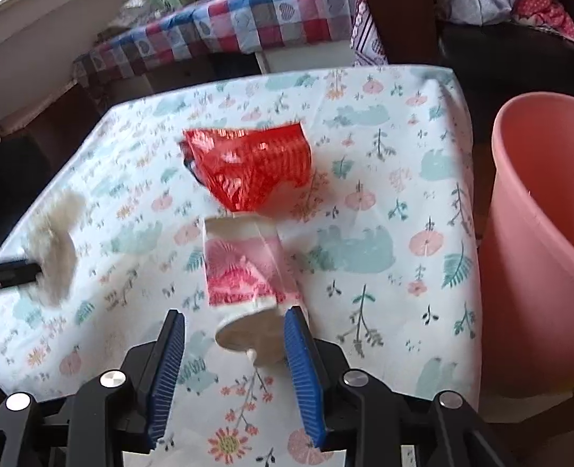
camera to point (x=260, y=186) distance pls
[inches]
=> The camera sees point (x=260, y=186) at a depth of 9.3 inches.
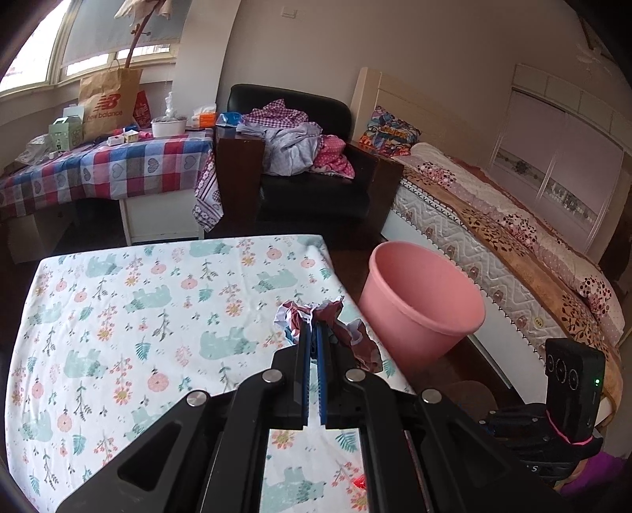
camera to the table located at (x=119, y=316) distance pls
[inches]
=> The camera sees the table located at (x=119, y=316) at a depth of 8.9 inches.
